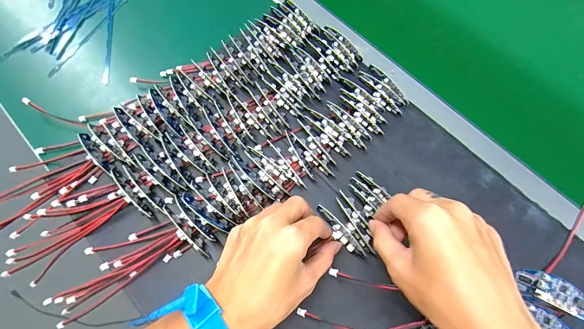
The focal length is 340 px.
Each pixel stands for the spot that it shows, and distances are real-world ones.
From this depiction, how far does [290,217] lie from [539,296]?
0.657 feet

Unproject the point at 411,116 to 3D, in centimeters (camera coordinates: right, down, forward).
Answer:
(13.9, -5.5, 39.1)

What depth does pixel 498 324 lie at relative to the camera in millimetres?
195

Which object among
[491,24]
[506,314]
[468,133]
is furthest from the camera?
[491,24]

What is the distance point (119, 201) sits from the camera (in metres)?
0.352

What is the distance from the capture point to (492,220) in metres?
0.354

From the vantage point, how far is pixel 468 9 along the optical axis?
122.5 cm

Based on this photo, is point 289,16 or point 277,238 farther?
point 289,16

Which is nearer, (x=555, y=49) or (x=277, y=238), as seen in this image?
(x=277, y=238)

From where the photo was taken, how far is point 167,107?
1.239 feet

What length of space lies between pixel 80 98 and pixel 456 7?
1.291 metres

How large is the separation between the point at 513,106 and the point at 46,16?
1.329m

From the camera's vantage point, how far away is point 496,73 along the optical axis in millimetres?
1233

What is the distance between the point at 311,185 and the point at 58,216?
263mm

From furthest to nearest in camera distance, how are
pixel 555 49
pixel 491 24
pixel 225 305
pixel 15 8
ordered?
pixel 491 24
pixel 555 49
pixel 15 8
pixel 225 305

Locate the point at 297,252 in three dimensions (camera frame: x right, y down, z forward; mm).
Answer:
(4, 68, 261)

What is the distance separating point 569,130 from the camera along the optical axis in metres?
1.040

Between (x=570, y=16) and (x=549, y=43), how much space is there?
0.086 meters

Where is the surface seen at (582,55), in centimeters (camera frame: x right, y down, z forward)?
(86.7, -32.4, 100.8)

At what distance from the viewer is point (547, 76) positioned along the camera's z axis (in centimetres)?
110.4

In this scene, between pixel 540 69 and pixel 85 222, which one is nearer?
pixel 85 222

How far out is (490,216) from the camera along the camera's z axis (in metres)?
0.355

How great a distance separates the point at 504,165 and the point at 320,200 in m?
0.221
